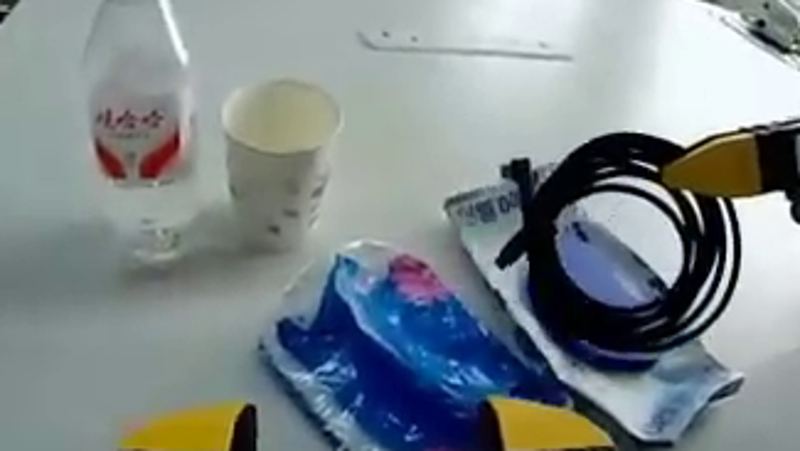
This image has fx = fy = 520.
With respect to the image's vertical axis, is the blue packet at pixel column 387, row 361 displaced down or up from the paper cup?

Down

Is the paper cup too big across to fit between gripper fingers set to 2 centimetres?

Yep

